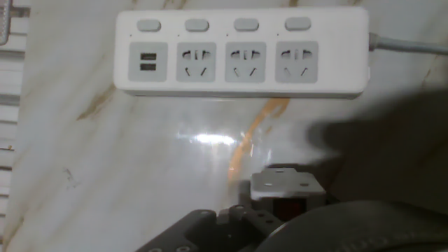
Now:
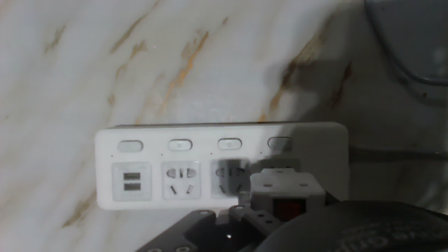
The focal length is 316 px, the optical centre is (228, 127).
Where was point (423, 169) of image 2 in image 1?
out of view
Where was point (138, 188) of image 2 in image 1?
[154, 69]
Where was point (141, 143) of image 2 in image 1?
[159, 23]
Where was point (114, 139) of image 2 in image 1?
[133, 19]
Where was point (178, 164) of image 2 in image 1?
[193, 46]
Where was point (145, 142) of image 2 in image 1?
[163, 22]
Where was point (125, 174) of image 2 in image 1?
[142, 54]
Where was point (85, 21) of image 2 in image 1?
out of view
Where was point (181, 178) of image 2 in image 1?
[196, 60]
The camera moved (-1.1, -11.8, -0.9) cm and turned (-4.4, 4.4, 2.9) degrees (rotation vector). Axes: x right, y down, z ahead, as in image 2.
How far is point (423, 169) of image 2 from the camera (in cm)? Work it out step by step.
Match in image 1: out of view, so can't triangulate
Estimated depth: about 29.5 cm
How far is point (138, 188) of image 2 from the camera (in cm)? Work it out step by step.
Match in image 1: (154, 69)
Lens distortion: small
With the camera's turn undone = (154, 69) rotated by (4.4, -4.4, -2.9) degrees = (123, 47)
Disparity in y = 47 - 188 = -141 px
Pixels from centre = 47 - 127 = -80 px
Depth = (focal length * move down - pixels from centre * move ahead) / disparity = (316 * (-11.8) - (-80) * (-0.9)) / (-141) = (-3728.8 - 72) / (-141) = -3800.8 / (-141) = 27.0 cm
